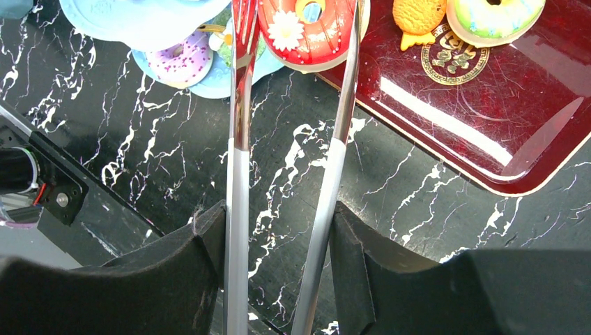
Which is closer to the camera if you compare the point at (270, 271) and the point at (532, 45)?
point at (532, 45)
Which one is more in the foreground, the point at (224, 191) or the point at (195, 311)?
point at (195, 311)
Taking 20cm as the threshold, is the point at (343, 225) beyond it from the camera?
No.
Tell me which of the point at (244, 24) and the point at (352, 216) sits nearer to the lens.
point at (352, 216)
